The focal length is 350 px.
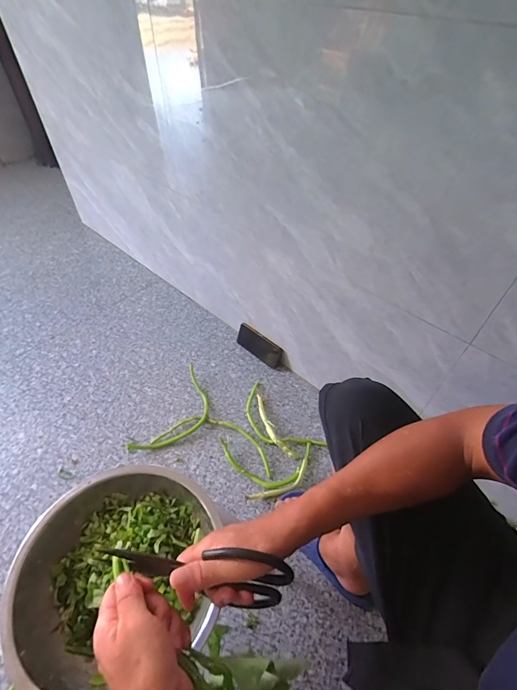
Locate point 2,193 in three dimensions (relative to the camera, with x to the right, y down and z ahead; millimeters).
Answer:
(-1278, -758, 1754)

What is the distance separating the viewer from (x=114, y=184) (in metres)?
1.18

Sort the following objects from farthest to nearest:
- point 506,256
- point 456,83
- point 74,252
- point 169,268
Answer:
point 74,252 > point 169,268 > point 506,256 > point 456,83

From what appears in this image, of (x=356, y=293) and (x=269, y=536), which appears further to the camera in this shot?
(x=356, y=293)

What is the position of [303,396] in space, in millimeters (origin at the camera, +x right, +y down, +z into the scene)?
(132, 151, 1026)

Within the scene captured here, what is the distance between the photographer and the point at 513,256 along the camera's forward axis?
1.620ft

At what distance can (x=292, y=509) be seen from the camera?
0.37m

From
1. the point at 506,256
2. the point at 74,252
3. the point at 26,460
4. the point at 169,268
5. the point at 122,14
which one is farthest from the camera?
the point at 74,252

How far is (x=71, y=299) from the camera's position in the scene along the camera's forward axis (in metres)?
1.27

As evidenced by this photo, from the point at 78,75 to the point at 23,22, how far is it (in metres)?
0.24

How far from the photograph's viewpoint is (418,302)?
0.64 metres

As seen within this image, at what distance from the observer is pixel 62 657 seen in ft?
1.48

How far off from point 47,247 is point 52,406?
0.81 m

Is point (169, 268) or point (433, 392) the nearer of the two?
point (433, 392)

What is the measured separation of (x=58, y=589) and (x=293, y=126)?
0.81m

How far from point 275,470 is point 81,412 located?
1.804 ft

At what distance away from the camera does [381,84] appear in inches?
18.87

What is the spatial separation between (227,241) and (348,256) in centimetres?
36.4

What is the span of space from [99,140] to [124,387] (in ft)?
2.50

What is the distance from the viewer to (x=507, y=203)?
1.521ft

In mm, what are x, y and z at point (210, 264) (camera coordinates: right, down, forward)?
(-143, -241, 1044)

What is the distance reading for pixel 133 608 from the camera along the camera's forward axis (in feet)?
1.04

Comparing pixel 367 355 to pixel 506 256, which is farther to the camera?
pixel 367 355
